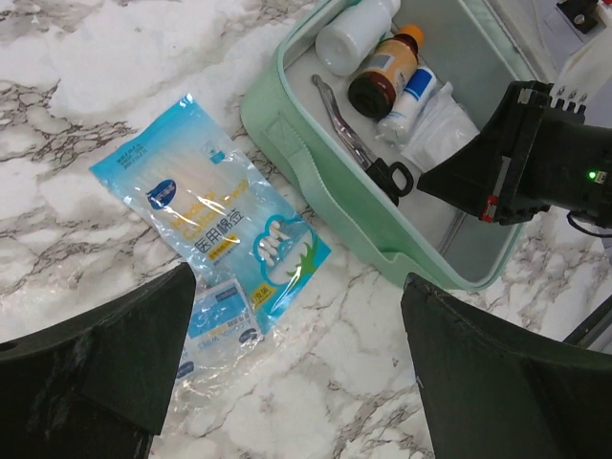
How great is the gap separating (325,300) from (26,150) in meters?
0.248

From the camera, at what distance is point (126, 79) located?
280 millimetres

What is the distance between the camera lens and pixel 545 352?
71 mm

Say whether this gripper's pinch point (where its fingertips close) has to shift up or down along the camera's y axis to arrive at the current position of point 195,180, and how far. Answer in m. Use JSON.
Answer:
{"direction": "up", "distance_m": 0.059}

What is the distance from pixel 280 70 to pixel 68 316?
0.700 feet

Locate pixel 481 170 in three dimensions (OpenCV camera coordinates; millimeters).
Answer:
(134, -49, 289)

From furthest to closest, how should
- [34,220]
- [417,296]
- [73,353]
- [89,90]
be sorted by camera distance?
[89,90] → [34,220] → [417,296] → [73,353]

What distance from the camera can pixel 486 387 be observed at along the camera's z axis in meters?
0.078

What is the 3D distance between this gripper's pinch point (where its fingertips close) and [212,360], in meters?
0.164

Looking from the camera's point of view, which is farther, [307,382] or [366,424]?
[366,424]

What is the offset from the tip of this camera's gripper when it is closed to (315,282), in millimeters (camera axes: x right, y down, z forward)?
(12, 24, 179)

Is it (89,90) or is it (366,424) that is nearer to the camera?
(89,90)

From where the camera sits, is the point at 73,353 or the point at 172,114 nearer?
the point at 73,353

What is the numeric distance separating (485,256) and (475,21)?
221 mm

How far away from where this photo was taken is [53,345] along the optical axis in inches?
3.03

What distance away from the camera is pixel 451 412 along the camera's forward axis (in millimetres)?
97

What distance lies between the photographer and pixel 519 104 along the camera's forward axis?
0.249 metres

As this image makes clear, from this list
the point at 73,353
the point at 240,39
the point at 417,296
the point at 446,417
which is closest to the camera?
the point at 73,353

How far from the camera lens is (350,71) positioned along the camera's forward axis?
343 millimetres

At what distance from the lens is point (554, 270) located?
19.14 inches

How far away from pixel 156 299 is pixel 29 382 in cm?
5.5

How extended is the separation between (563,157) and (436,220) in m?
0.168

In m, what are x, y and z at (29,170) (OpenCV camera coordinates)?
(-0.185, -0.042, 0.245)

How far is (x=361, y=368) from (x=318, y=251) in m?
0.114

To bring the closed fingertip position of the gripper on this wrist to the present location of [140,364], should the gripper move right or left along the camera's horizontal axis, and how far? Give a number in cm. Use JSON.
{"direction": "left", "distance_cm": 4.3}

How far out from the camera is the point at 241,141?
31.5cm

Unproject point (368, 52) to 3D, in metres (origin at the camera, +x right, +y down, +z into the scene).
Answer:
(0.055, -0.166, 0.339)
